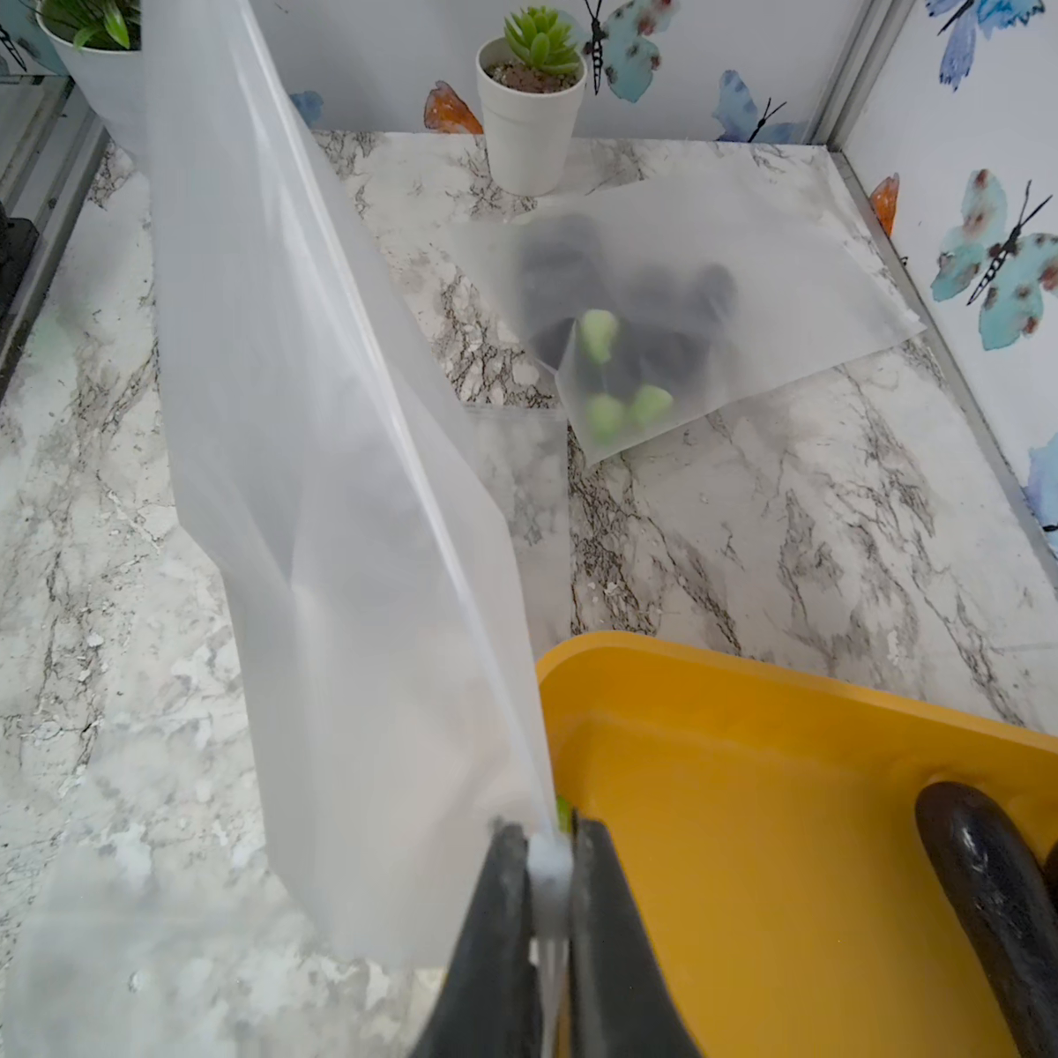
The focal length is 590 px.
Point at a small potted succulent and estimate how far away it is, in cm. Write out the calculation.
Position in the image: (526, 63)
Opposite edges: (481, 105), (582, 97)
Apparent size = √((582 − 481)² + (105 − 97)²) = 101 px
Real size ≈ 8.0 cm
Distance = focal length × real size / apparent size = 590 × 8.0 / 101 = 46.7 cm
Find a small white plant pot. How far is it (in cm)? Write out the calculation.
Position in the image: (526, 119)
Opposite edges: (482, 108), (571, 133)
Apparent size = √((571 − 482)² + (133 − 108)²) = 92 px
Real size ≈ 7.6 cm
Distance = focal length × real size / apparent size = 590 × 7.6 / 92 = 48.7 cm
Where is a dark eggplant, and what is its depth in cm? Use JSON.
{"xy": [973, 843], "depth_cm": 28.2}
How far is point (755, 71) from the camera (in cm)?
61.2
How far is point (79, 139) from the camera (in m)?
0.520
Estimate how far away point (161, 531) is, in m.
0.363
